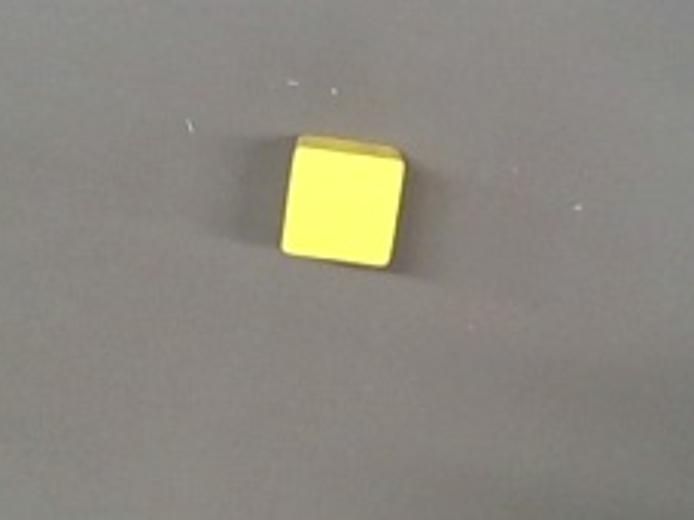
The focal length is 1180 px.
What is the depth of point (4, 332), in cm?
60.3
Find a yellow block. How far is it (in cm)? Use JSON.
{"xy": [342, 202], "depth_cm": 53.0}
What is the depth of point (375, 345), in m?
0.59
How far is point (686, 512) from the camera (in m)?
0.60
